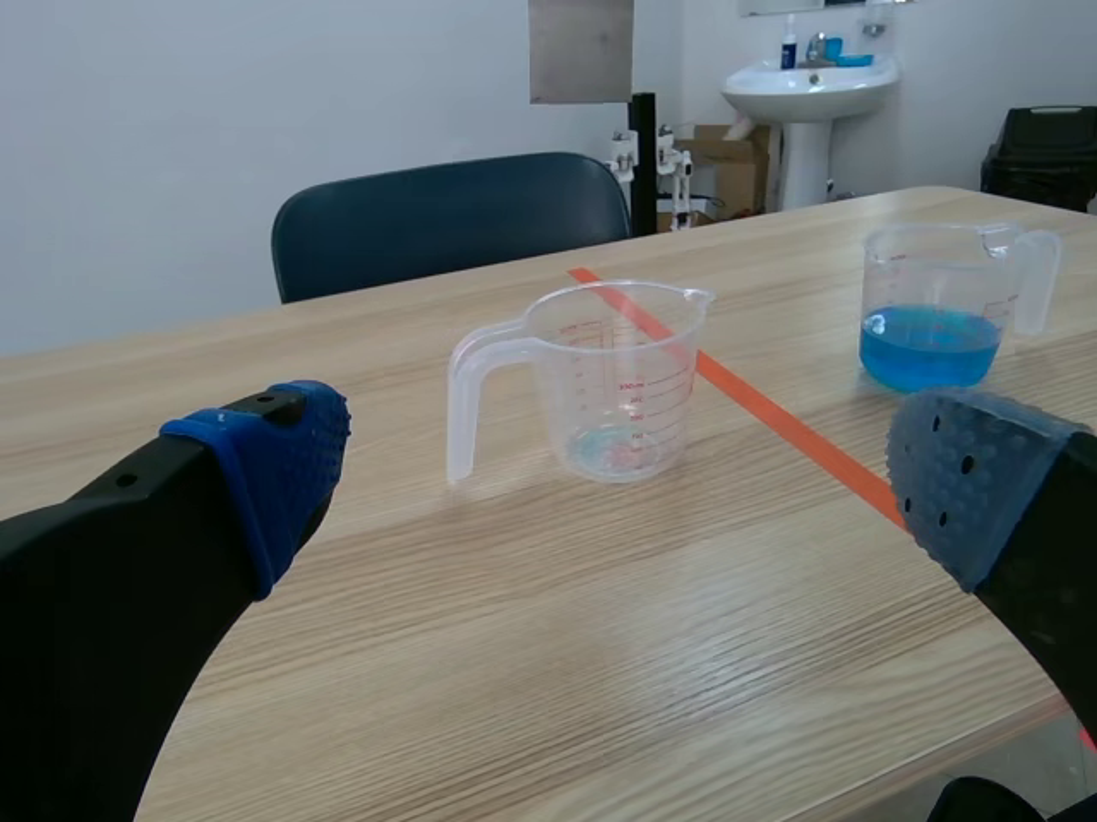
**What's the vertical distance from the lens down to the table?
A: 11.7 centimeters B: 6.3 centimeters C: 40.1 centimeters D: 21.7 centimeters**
D

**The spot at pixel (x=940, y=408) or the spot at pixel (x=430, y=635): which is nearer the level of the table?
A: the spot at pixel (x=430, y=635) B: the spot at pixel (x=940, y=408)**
A

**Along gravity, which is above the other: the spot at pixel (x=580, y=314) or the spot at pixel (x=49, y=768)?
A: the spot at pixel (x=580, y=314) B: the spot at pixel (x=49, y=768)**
B

